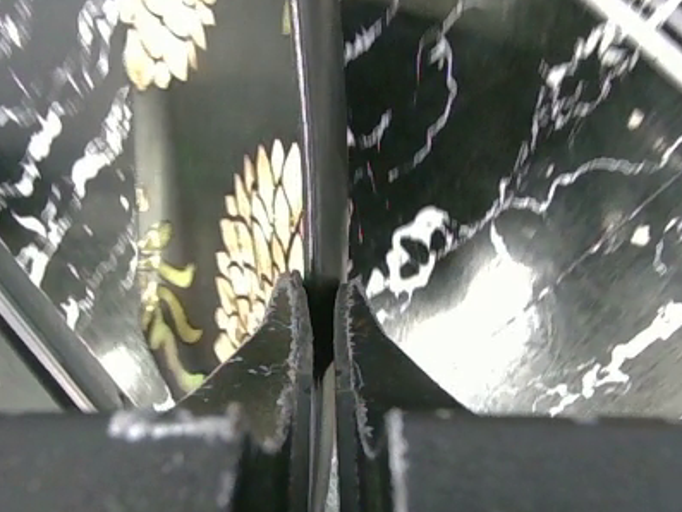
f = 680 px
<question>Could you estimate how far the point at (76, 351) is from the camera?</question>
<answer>around 39.5 centimeters</answer>
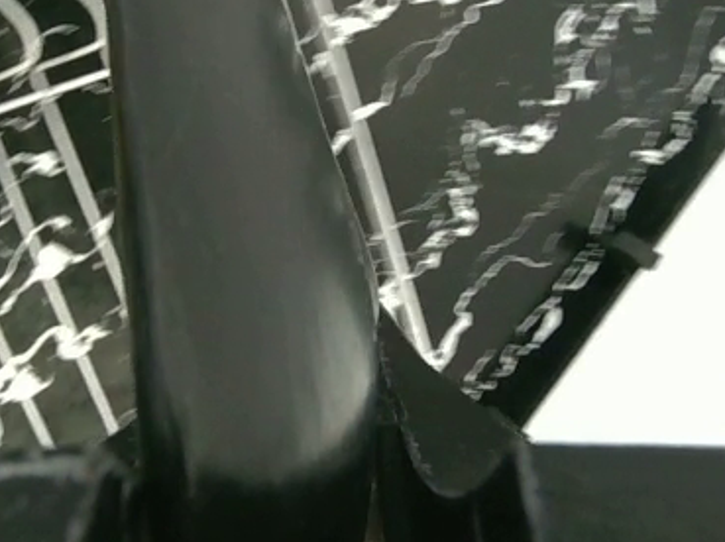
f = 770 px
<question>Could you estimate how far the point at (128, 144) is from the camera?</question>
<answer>around 7.0 centimeters</answer>
